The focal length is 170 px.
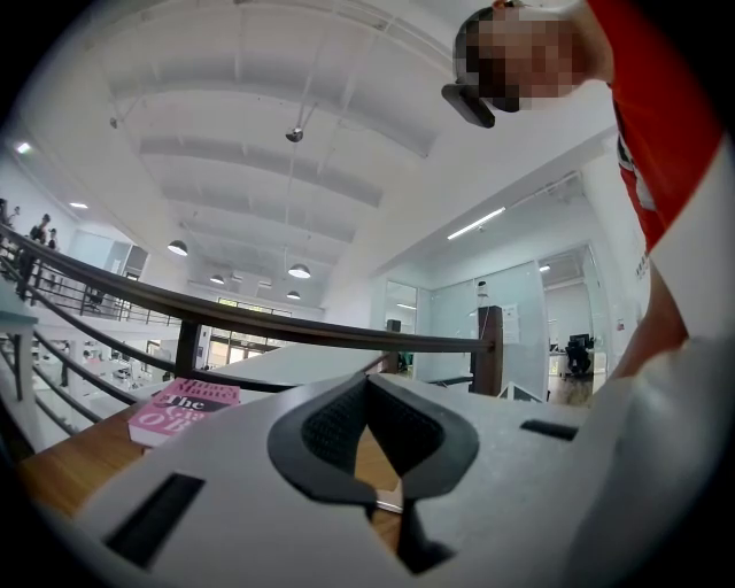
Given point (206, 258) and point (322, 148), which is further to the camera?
point (206, 258)

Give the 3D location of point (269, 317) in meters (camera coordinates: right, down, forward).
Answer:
(-0.320, 0.085, 0.525)

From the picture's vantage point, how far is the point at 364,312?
12.423 feet

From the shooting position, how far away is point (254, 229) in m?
4.430

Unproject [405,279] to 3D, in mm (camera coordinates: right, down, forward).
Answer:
(1000, -309, 4288)

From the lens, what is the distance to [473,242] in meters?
3.207

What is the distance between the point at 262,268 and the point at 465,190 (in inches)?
275.68

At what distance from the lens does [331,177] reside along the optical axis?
3.054m

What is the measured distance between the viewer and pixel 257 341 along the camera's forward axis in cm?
558.2

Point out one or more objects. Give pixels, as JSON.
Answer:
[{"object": "pink book", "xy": [182, 411]}]

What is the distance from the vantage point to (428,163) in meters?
2.265

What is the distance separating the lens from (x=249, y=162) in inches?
99.68

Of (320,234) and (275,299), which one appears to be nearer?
(320,234)

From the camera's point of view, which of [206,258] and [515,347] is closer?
[515,347]

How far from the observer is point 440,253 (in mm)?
4092

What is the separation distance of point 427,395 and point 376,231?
390.5 cm

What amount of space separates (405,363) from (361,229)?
11.637 ft

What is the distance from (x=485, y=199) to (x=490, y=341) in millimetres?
1280
